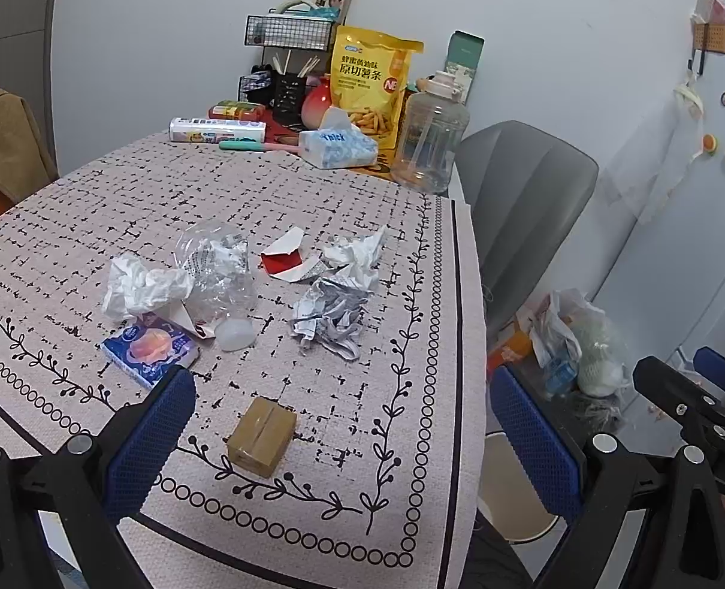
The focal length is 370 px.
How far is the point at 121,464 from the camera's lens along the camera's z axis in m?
0.065

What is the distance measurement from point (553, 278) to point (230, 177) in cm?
117.7

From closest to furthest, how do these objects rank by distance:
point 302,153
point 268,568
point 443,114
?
point 268,568
point 443,114
point 302,153

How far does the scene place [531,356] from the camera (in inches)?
47.34

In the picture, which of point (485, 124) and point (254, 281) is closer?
point (254, 281)

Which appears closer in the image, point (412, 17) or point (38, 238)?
point (38, 238)

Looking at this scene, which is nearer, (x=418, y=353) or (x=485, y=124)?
(x=418, y=353)

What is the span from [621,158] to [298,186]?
3.441ft

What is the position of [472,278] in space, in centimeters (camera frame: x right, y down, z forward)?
(14.9, -2.0, 48.4)

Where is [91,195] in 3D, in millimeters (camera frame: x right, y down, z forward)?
(-405, -141, 429)

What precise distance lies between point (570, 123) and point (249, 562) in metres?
1.248

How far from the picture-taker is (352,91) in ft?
2.448

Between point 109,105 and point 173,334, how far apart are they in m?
1.525

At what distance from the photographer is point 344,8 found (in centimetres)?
82.3

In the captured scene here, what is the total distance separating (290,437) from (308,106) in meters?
0.808

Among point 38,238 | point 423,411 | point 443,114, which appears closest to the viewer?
point 423,411

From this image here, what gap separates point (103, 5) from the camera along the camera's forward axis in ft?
2.845

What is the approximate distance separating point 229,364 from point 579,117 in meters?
1.170

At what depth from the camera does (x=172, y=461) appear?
8.32 inches

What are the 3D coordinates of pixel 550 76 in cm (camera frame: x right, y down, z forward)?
(58.2, -63.6, 85.9)

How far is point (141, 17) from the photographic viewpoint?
91.3cm

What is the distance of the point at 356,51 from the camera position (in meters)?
0.704

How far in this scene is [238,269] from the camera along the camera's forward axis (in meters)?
0.313
